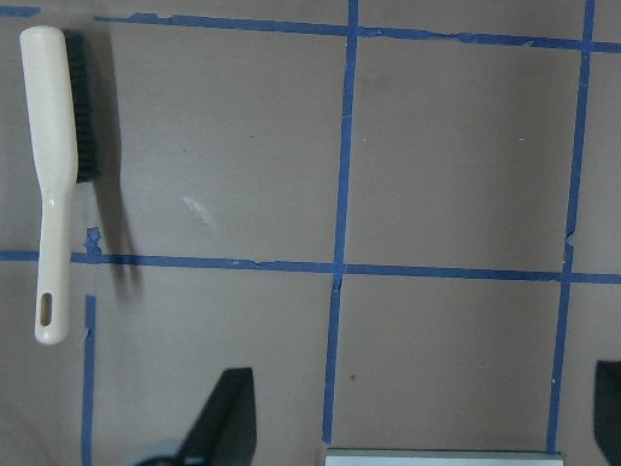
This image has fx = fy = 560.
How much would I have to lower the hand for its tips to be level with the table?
The tips are 38.3 cm up.
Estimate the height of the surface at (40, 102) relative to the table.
Its height is 4.2 cm.
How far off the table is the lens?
It's 53.4 cm up.
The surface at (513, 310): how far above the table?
It's 0.0 cm up.
